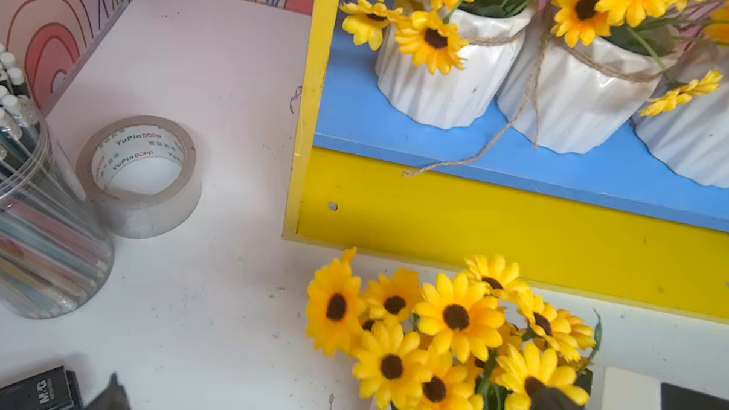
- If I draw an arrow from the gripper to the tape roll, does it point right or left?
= left
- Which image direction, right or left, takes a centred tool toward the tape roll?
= left
